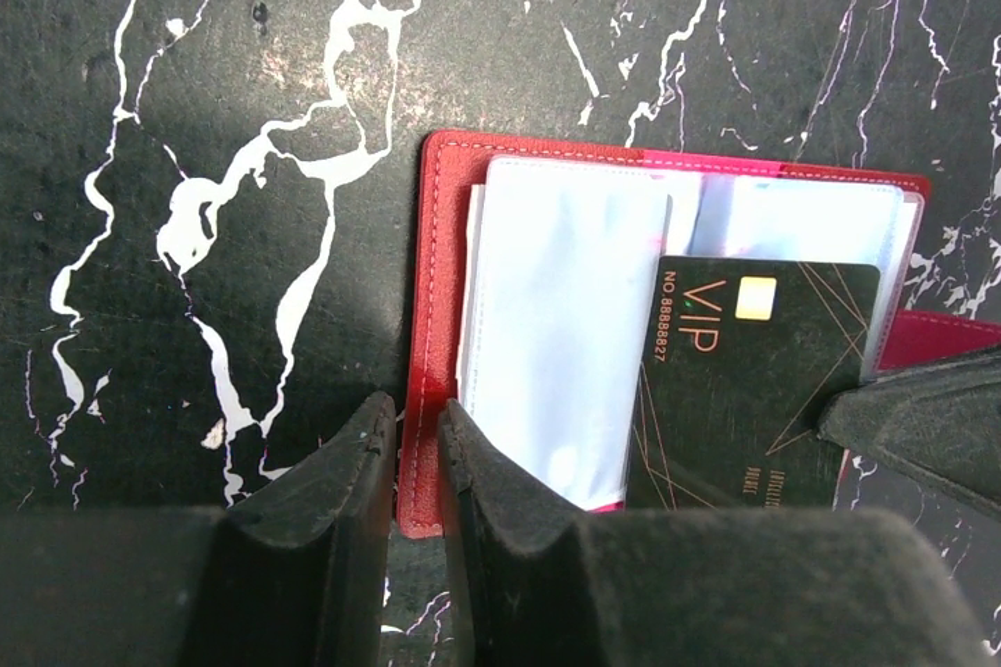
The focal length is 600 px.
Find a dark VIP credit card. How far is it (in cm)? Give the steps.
Pixel: (759, 323)
Edges: (639, 371), (829, 397)
Apparent size = √((829 - 639)² + (397 - 371)²) = 192 px
True size ≈ 4.8 cm
Depth = focal length · true size / apparent size = 600 · 4.8 / 192 = 15.0 cm
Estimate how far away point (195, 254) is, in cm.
12.9
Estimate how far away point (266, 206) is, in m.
0.130
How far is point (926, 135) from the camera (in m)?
0.178
